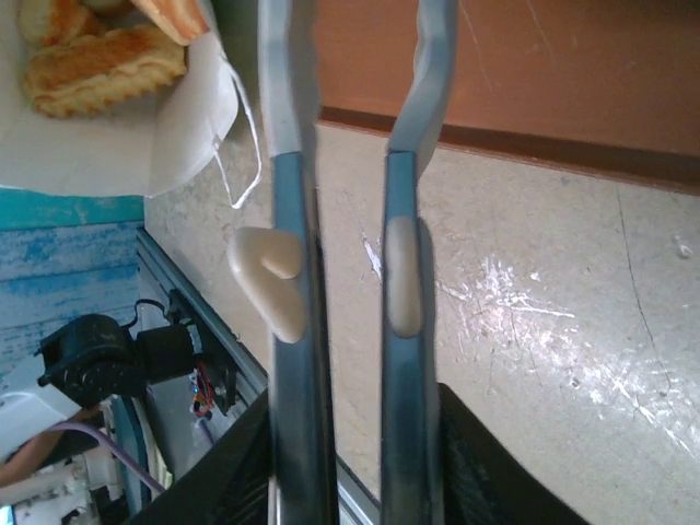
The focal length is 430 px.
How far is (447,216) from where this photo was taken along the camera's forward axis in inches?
7.80

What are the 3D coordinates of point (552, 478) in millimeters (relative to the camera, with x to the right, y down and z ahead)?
(82, 89, 173)

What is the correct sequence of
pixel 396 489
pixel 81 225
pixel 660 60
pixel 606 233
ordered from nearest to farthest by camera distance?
1. pixel 396 489
2. pixel 660 60
3. pixel 606 233
4. pixel 81 225

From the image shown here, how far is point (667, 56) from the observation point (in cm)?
12.3

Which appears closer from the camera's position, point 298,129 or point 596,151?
point 298,129

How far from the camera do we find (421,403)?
69 millimetres

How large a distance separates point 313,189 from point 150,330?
1.498ft

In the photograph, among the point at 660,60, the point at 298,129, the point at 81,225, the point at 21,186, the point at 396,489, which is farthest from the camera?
the point at 81,225

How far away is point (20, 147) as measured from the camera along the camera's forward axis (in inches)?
13.71

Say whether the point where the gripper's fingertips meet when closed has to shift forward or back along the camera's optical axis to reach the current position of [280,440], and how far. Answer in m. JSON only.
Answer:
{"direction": "back", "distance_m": 0.020}

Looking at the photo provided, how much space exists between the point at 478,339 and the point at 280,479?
0.14m

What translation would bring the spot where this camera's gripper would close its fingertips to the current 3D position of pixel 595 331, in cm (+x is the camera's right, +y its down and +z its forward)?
(8.6, -0.7, 5.7)

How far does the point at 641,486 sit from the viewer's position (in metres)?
0.15

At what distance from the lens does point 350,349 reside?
0.27m

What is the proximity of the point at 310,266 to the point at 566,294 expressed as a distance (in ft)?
0.38

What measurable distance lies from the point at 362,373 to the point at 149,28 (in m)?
0.38

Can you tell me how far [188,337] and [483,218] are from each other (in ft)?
1.33

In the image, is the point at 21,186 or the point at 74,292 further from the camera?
the point at 74,292

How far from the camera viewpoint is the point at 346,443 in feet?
0.96

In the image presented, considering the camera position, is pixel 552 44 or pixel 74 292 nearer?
pixel 552 44

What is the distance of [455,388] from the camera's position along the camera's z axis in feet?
0.68

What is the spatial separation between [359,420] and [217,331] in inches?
9.71

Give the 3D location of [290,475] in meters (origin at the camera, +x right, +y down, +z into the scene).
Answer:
(-0.010, 0.037, 0.073)

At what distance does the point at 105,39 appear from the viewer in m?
0.40

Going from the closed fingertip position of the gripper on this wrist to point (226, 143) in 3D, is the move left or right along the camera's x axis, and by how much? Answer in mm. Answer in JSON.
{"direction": "left", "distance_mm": 112}

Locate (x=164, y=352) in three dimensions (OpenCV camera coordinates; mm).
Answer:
(-204, 102, 469)

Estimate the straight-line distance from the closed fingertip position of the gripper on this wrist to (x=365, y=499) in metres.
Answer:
0.23
